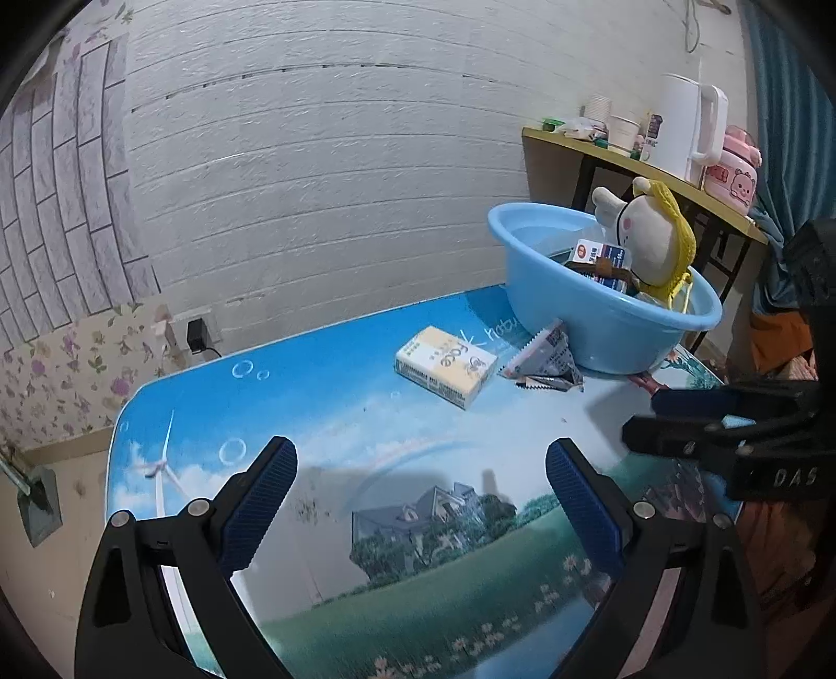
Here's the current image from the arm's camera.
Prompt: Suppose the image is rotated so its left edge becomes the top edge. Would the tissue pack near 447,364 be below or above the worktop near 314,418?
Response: below

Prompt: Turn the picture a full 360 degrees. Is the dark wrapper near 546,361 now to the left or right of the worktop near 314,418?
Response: right

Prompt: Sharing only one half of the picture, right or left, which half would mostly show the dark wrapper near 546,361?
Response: right

